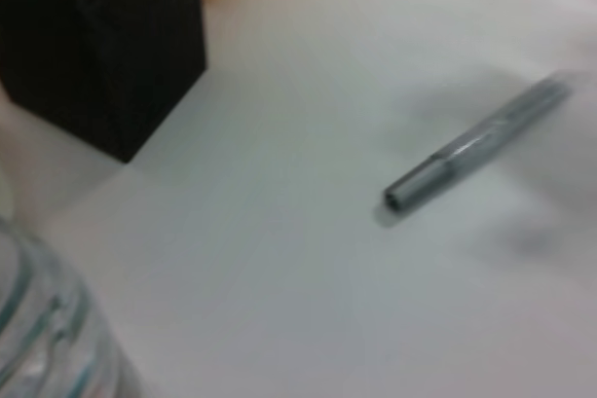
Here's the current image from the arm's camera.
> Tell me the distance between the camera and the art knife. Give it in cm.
28.5
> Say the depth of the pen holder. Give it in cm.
22.1
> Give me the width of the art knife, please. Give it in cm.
1.7
